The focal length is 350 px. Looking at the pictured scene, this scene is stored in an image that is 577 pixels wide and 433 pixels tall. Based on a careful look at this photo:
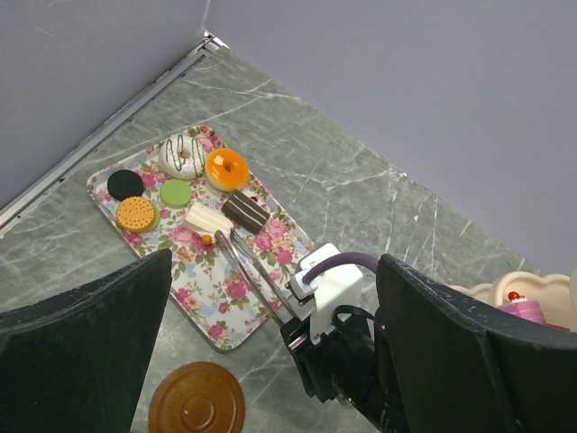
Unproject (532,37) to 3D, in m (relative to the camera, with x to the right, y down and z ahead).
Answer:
(0.341, -0.252, 0.486)

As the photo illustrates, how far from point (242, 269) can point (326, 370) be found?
0.680 ft

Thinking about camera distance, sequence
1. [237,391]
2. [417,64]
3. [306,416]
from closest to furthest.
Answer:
[237,391], [306,416], [417,64]

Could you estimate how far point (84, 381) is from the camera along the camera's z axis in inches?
3.43

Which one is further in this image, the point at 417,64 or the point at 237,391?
the point at 417,64

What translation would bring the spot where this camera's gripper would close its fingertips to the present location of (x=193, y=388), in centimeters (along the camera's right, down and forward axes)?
(-10.4, 18.1, 26.1)

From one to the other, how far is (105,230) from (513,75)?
0.63 metres

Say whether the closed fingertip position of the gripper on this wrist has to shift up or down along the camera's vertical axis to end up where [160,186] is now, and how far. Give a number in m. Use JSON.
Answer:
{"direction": "up", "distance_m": 0.065}

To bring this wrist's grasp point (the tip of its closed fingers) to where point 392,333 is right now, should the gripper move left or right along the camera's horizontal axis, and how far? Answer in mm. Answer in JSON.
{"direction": "right", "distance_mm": 43}

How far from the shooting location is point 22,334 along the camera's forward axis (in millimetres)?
67

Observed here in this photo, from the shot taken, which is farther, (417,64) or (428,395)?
(417,64)

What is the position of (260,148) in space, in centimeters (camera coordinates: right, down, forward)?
(-4.7, -12.2, 61.4)

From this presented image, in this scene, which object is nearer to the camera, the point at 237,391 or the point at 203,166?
the point at 237,391

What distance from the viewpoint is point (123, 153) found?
0.51 metres

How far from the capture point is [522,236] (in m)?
0.73

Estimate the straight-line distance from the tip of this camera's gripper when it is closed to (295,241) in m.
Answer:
0.41

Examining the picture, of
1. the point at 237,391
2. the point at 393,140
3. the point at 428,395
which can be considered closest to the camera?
the point at 428,395

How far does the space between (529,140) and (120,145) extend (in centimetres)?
65.7

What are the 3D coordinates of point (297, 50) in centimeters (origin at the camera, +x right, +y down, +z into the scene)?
(1.8, -31.0, 64.6)

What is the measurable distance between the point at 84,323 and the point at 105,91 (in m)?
0.54

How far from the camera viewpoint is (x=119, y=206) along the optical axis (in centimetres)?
45.6

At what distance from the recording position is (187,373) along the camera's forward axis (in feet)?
1.36

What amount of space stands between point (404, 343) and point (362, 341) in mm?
217

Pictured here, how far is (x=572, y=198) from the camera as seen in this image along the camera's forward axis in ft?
2.05

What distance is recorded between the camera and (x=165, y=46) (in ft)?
1.98

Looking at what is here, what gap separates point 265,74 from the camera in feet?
2.29

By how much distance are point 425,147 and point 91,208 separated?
57.9cm
